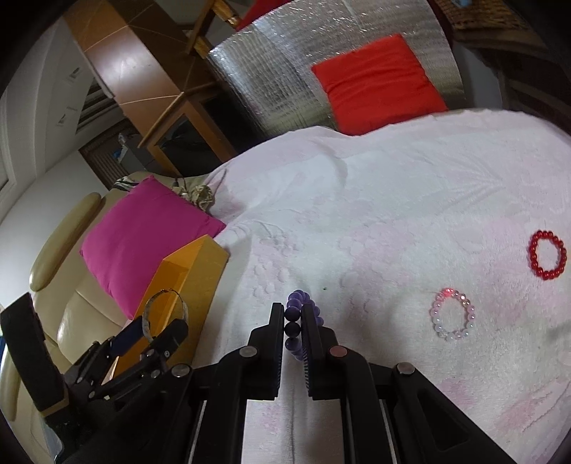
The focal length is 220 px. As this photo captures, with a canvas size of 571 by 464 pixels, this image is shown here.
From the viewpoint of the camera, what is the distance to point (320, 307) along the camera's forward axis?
9.59 inches

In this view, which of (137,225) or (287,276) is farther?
(137,225)

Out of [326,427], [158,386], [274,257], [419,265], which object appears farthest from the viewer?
[274,257]

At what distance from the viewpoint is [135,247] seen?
476 mm

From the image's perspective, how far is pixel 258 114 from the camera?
35.37 inches

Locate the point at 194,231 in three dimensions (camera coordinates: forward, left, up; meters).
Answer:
(0.546, 0.252, 0.055)

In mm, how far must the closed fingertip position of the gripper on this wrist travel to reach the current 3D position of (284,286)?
166

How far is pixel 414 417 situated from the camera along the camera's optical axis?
0.043 m

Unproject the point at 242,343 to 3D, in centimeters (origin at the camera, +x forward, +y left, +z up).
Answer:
(26.0, 6.0, -11.6)

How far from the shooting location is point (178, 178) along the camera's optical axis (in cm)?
81.2

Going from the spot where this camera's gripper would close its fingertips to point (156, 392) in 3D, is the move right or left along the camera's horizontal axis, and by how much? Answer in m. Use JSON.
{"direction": "left", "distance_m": 0.046}

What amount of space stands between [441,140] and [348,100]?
429 millimetres

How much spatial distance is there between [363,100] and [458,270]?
2.194ft

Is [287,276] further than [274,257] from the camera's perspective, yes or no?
No

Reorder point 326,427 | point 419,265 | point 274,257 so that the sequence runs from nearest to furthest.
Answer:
1. point 326,427
2. point 419,265
3. point 274,257

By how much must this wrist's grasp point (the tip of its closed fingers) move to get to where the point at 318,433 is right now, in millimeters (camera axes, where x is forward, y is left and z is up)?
(15, -25, -123)

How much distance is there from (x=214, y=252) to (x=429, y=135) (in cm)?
50.3

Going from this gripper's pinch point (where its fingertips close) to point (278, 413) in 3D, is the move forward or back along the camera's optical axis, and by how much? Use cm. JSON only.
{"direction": "forward", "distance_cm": 4.5}

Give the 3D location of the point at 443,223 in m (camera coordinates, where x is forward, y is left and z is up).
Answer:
(0.206, -0.176, 0.033)

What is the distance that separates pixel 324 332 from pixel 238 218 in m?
0.516

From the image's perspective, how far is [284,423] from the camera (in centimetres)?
16.5

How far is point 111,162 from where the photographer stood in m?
3.103

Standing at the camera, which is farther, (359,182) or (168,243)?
(168,243)

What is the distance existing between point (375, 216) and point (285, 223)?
0.567 ft

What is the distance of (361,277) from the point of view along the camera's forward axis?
236mm

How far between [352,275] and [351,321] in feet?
0.187

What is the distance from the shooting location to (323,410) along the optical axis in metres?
0.158
